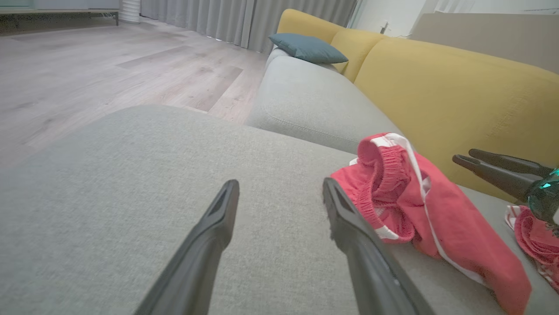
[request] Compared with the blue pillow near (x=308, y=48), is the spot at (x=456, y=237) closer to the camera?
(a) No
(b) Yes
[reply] (b)
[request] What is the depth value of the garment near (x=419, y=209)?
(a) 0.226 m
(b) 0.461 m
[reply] (a)
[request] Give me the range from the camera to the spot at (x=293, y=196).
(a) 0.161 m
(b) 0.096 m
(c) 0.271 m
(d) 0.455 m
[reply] (c)
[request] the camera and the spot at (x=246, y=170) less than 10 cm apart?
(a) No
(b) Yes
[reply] (a)
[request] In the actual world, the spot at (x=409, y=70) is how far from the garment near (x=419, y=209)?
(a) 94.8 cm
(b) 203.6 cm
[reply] (a)
